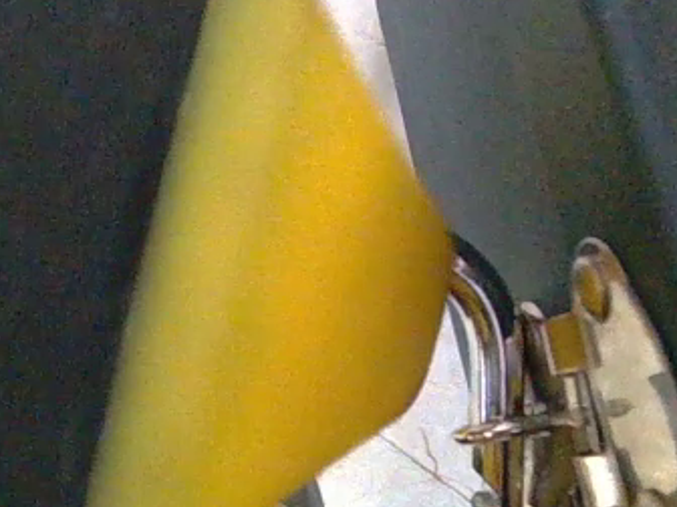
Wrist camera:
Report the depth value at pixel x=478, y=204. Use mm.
116 millimetres
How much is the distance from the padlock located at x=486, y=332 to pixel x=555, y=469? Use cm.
1.6 centimetres
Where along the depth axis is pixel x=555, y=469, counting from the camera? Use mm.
78 millimetres
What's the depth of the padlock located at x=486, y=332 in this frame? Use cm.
7.5 centimetres
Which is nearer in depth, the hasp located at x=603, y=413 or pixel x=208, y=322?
pixel x=208, y=322
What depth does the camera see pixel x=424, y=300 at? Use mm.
66 millimetres
